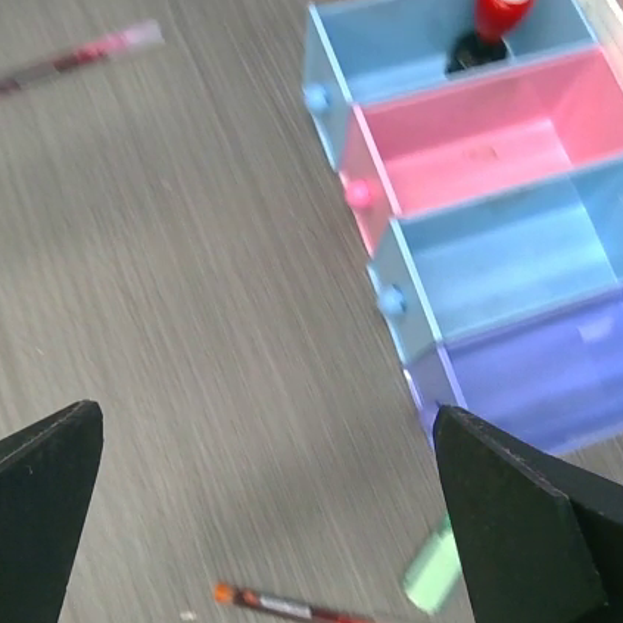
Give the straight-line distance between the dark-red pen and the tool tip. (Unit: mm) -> Roughly 244 mm.
